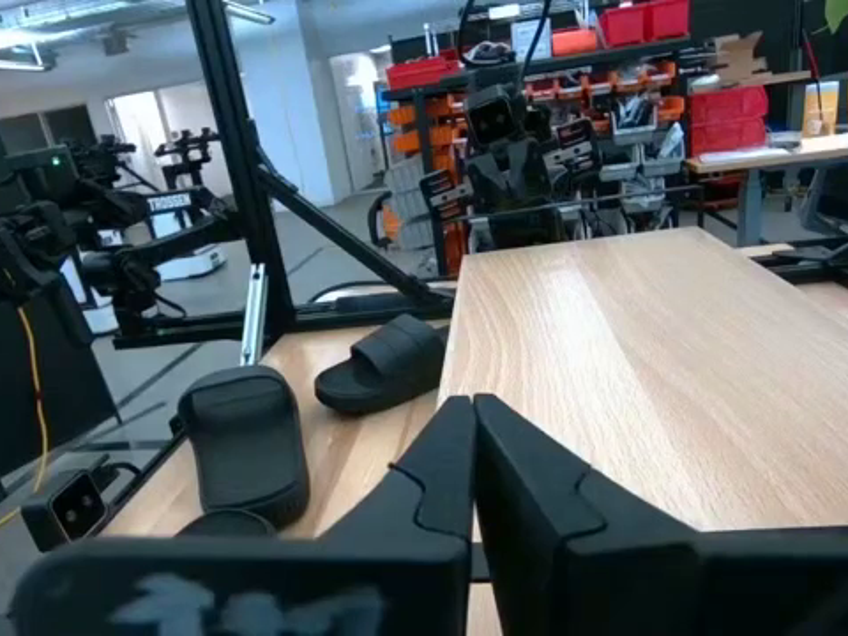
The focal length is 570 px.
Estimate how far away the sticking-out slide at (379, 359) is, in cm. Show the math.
True size ≈ 7.5 cm
Opposite edges: (369, 336), (400, 403)
Apparent size = √((400 - 369)² + (403 - 336)²) = 74 px
Depth = focal length · true size / apparent size = 570 · 7.5 / 74 = 57.8 cm
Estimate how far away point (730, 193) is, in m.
2.64
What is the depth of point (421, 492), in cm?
6.7
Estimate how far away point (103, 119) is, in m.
4.19
